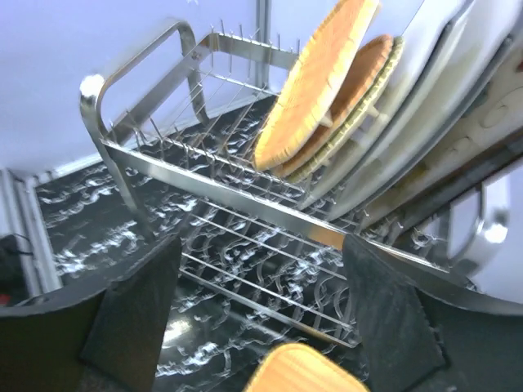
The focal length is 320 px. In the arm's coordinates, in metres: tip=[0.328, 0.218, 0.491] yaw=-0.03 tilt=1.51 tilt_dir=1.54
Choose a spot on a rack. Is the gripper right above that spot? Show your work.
Rack: pixel (265, 203)
Going straight down, the gripper lands at: (252, 379)
Error right in the image ≈ 0.007 m
Error up in the image ≈ 0.101 m
Image right, in the arm's axes = (cos(yaw), sin(yaw)) = (cos(-0.03), sin(-0.03)) = (1.000, -0.030)
Image up, in the arm's axes = (-sin(yaw), cos(yaw)) = (0.030, 1.000)
Move = error right × image right + error up × image up = 0.007 × (1.000, -0.030) + 0.101 × (0.030, 1.000) = (0.010, 0.101) m
New position = tip + move = (0.328, 0.218) + (0.010, 0.101) = (0.338, 0.319) m
Length of the move = √(0.010² + 0.101²) = 0.101 m
Lined up (within 0.02 m)? 0.101 ≥ 0.02, so no
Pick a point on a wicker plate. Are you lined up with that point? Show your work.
Wicker plate: pixel (371, 57)
Going straight down, the gripper lands at: (252, 379)
Error right in the image ≈ 0.096 m
Error up in the image ≈ 0.194 m
Image right, in the arm's axes = (cos(yaw), sin(yaw)) = (cos(-0.03), sin(-0.03)) = (1.000, -0.030)
Image up, in the arm's axes = (-sin(yaw), cos(yaw)) = (0.030, 1.000)
Move = error right × image right + error up × image up = 0.096 × (1.000, -0.030) + 0.194 × (0.030, 1.000) = (0.102, 0.191) m
New position = tip + move = (0.328, 0.218) + (0.102, 0.191) = (0.430, 0.409) m
Length of the move = √(0.102² + 0.191²) = 0.217 m
Lined up (within 0.02 m)? 0.217 ≥ 0.02, so no
